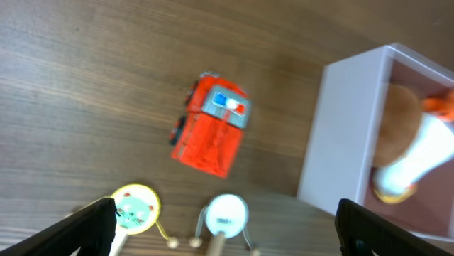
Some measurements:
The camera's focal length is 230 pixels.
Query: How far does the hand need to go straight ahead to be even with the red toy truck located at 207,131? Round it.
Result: 4 inches.
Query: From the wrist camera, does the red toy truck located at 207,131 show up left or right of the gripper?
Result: Left.
